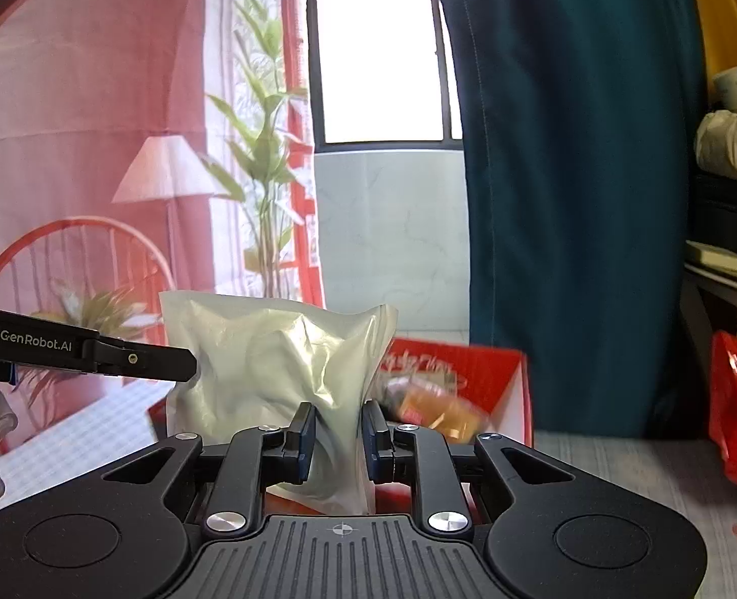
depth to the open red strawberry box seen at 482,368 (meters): 0.395
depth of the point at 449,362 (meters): 0.407
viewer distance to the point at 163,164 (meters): 0.590
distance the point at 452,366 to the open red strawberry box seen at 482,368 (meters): 0.034
